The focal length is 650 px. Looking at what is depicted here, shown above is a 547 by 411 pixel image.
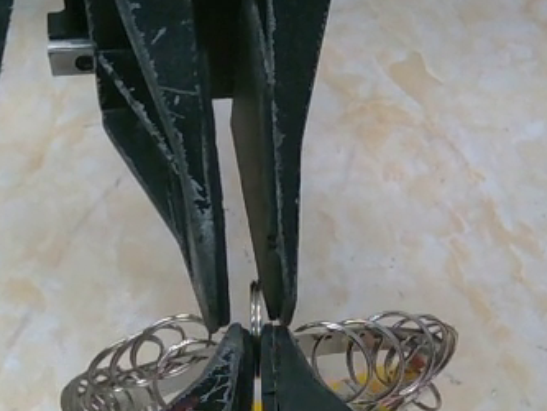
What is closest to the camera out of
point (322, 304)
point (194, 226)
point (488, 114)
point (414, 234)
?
point (194, 226)

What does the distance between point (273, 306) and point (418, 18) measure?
326 mm

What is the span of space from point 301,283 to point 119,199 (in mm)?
103

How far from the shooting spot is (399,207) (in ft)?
1.14

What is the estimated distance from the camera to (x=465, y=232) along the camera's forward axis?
34.1 cm

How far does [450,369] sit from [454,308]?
1.26 inches

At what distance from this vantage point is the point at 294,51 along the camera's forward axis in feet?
0.47

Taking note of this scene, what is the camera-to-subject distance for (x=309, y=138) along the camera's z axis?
0.36 m

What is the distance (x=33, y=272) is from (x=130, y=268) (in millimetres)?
46

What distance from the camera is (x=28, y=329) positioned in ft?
0.95

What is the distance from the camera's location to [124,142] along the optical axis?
185 mm

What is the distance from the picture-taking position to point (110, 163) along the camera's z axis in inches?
13.55

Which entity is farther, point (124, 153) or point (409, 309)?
point (409, 309)

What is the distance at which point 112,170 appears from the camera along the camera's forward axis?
34.2 cm

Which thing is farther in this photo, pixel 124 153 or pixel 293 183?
pixel 124 153

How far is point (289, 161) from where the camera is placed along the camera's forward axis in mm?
147

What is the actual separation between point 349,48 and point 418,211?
0.398 ft

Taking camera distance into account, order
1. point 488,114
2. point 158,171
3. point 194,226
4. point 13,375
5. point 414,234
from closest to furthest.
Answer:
point 194,226, point 158,171, point 13,375, point 414,234, point 488,114

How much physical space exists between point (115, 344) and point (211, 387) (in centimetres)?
19.5

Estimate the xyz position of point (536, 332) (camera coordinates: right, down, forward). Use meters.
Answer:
(0.130, 0.063, 0.313)

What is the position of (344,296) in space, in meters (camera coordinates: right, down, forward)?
(0.035, 0.045, 0.314)

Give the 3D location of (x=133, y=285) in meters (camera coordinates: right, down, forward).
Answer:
(-0.067, 0.038, 0.308)

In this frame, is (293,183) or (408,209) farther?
(408,209)
